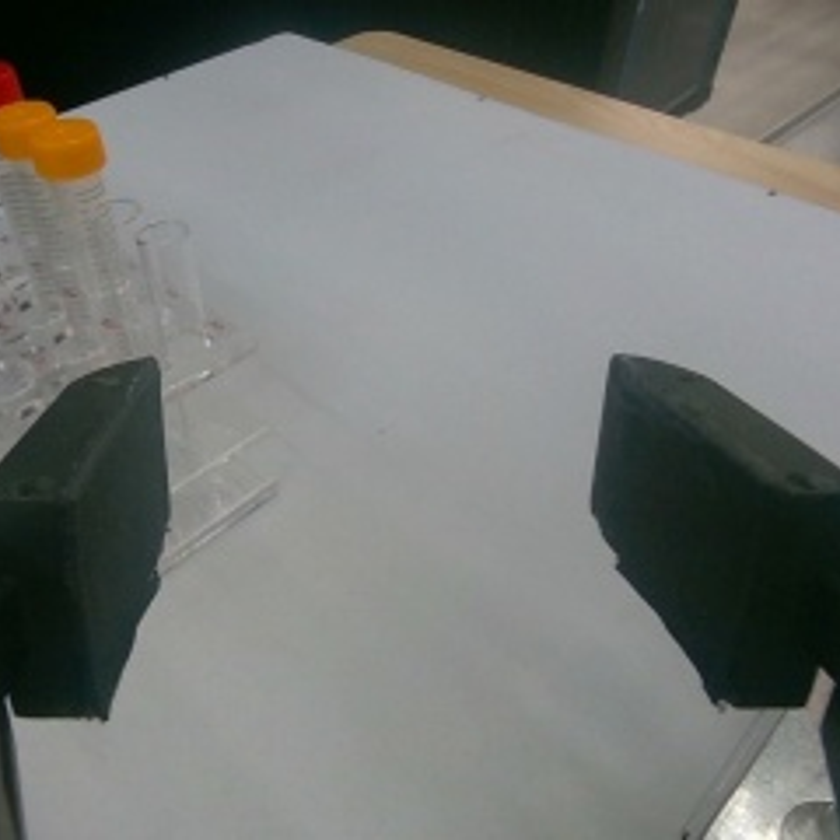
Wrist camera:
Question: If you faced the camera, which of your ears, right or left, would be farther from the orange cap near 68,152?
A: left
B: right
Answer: A

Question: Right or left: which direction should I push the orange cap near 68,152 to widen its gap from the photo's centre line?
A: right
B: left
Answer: B

